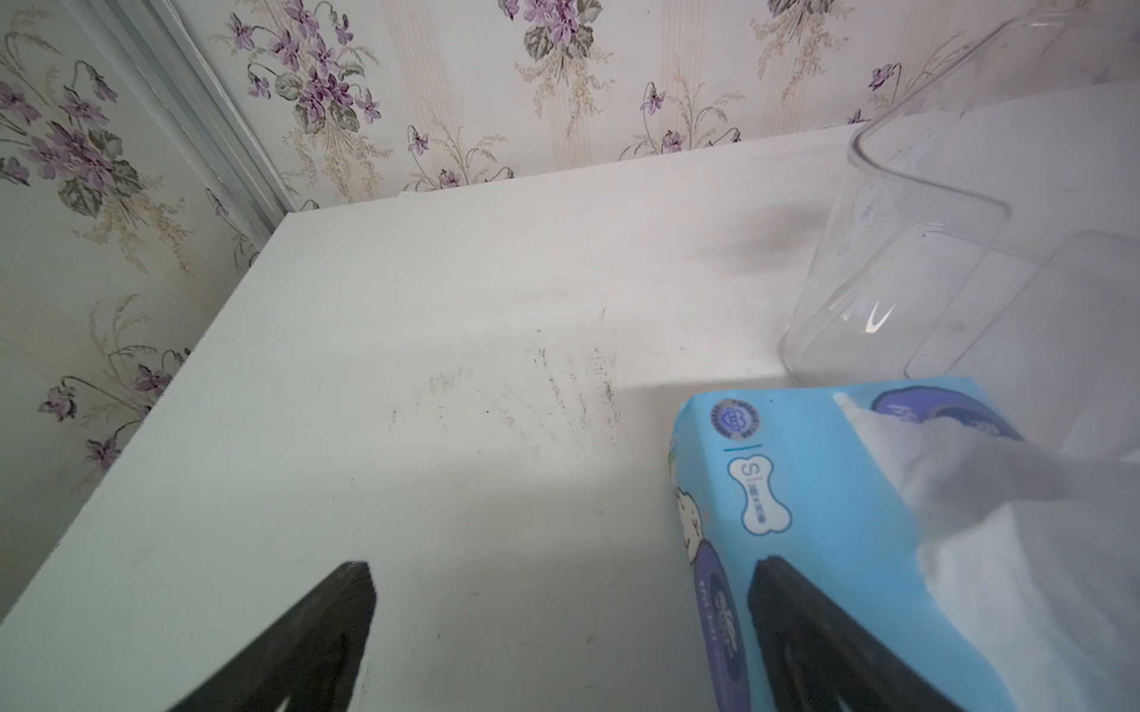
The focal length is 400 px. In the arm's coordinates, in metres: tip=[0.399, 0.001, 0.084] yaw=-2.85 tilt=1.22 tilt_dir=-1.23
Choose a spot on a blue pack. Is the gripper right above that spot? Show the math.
Blue pack: at (785, 490)
Spot straight below the gripper: (590, 641)
Error right in the picture ≈ 0.062 m
Error up in the picture ≈ 0.023 m
Picture right, in the arm's axes = (cos(yaw), sin(yaw)) = (cos(-2.85), sin(-2.85)) = (-0.958, -0.287)
Picture up, in the arm's axes = (-sin(yaw), cos(yaw)) = (0.287, -0.958)
Move = error right × picture right + error up × picture up = 0.062 × (-0.958, -0.287) + 0.023 × (0.287, -0.958) = (-0.053, -0.040) m
Target = tip + move = (0.399, 0.001) + (-0.053, -0.040) = (0.346, -0.039) m
Distance to move = √((-0.053)² + (-0.040)²) = 0.066 m
Lined up (within 0.02 m)? 0.066 ≥ 0.02, so no
